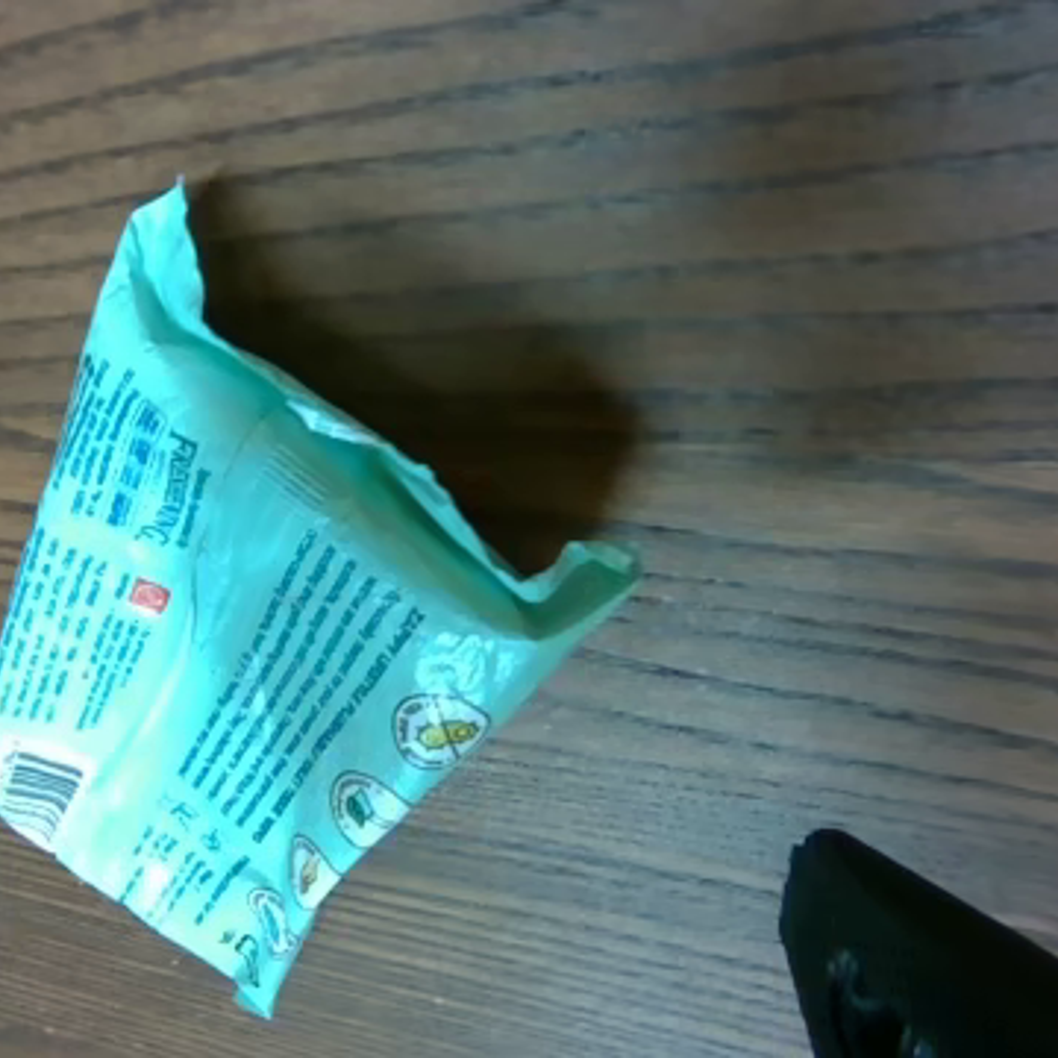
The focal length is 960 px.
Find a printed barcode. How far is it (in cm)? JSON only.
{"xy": [39, 783], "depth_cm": 16.6}
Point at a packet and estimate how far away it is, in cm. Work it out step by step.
Position in the image: (274, 642)
Opposite edges: (50, 473), (433, 784)
Span in pixels = √((433 − 50)² + (784 − 473)²) = 493 px
Actual span ≈ 6.5 cm
Distance from the camera = focal length × actual span / span in pixels = 960 × 6.5 / 493 = 12.7 cm
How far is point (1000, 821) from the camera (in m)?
0.133
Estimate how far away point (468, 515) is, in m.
0.138
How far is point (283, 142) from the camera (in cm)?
12.3
